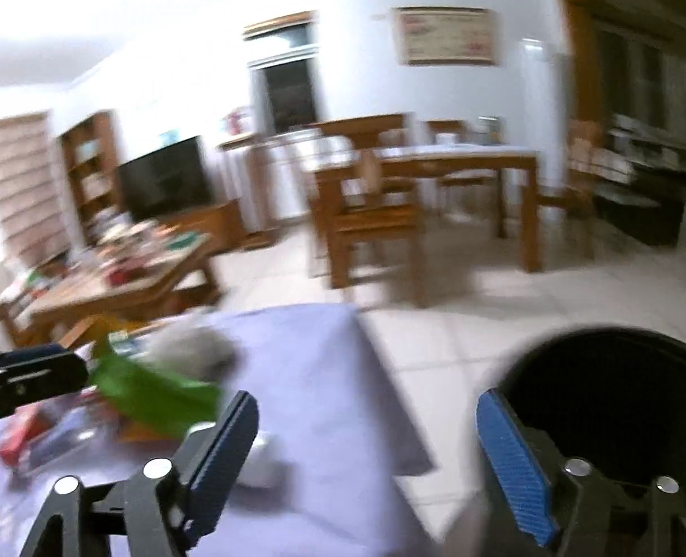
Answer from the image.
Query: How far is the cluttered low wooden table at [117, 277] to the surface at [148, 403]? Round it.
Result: Approximately 1.8 metres.
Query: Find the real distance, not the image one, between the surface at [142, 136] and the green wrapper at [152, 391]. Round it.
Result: Approximately 4.1 metres.
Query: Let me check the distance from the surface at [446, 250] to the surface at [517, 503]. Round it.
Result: Approximately 2.5 metres.
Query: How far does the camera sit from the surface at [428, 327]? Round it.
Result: Approximately 1.6 metres.
